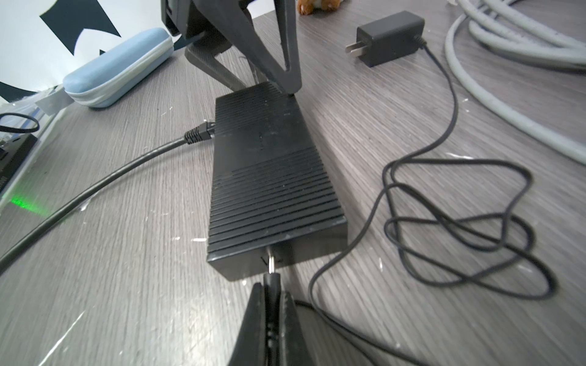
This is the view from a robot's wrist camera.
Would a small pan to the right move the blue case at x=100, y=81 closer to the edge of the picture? yes
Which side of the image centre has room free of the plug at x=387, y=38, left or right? left
